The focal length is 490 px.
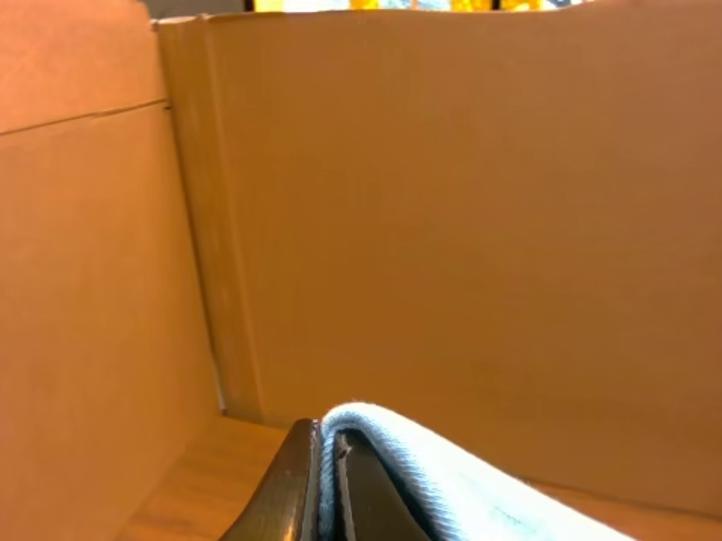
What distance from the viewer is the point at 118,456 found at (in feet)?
2.438

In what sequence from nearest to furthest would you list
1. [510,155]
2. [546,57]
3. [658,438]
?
1. [546,57]
2. [510,155]
3. [658,438]

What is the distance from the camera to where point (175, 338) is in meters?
0.859

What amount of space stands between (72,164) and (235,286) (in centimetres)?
34.7

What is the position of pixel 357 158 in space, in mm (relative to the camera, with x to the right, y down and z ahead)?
(-7, -159, 697)

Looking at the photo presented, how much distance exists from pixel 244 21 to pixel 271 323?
1.621 feet

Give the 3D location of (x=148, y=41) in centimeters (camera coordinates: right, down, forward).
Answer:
(-31.7, -34.2, 70.6)

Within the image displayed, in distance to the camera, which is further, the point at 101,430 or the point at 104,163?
the point at 101,430

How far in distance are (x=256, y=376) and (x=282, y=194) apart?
394mm

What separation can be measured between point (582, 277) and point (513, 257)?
9.4 cm

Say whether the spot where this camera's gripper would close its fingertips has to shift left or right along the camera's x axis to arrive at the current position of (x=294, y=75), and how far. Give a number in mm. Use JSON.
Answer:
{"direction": "left", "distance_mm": 87}

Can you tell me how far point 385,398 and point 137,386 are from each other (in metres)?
0.425

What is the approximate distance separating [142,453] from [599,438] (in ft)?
2.465

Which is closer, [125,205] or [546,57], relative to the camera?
[546,57]

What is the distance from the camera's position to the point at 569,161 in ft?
2.027

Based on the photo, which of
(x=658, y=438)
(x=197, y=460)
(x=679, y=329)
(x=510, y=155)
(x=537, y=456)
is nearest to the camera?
(x=510, y=155)

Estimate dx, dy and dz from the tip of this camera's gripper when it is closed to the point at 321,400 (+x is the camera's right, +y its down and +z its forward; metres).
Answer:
(-0.071, 0.216, 0.841)

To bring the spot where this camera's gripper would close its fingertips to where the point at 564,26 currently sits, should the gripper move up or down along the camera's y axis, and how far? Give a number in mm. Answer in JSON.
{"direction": "up", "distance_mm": 306}

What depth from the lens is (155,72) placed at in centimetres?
72.8

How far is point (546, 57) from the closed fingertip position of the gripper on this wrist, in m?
0.597

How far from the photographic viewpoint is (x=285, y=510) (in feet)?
0.198

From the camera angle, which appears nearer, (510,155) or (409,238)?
(510,155)

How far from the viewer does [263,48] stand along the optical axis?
0.668 m

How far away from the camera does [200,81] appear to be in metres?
0.718

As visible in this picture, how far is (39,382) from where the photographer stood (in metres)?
0.589

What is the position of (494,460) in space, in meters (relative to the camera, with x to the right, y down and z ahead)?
(0.236, 0.340, 0.883)

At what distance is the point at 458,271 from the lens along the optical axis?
0.730 metres
